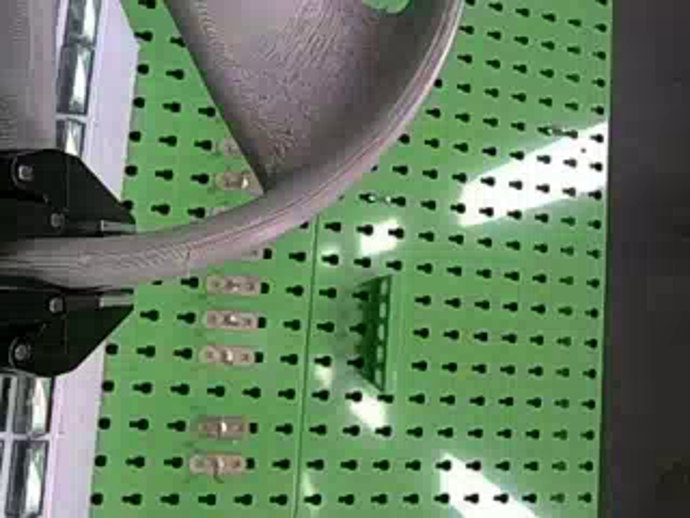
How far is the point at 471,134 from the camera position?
761 mm

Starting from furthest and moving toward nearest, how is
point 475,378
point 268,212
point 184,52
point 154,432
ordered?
point 475,378 > point 184,52 > point 154,432 > point 268,212

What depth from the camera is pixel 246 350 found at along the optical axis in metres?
0.66

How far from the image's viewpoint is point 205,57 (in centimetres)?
15.2

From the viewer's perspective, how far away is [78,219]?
119mm

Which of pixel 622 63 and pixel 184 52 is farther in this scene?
pixel 622 63

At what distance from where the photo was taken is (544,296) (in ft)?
2.52

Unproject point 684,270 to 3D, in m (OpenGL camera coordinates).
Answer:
(0.652, -0.023, -0.921)

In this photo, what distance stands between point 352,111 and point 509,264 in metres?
0.65

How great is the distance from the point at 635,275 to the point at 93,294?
3.225 feet

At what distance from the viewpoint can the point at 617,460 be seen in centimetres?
86.5

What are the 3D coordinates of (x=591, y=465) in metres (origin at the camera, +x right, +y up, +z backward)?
(0.402, -0.336, -0.771)

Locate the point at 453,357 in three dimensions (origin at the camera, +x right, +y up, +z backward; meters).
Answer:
(0.167, -0.152, -0.726)

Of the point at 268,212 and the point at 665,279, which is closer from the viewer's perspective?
the point at 268,212

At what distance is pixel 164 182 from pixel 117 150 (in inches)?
2.98

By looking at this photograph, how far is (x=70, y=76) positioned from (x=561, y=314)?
767 millimetres

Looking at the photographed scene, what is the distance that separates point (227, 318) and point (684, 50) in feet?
3.33

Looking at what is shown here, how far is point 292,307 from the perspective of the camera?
0.68m

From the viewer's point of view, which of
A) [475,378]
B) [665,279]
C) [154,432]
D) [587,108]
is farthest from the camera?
[665,279]

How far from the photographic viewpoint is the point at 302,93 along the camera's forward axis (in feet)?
0.54

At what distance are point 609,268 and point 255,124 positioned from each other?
891 mm

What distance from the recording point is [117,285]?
127mm

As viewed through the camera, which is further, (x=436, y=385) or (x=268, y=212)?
(x=436, y=385)
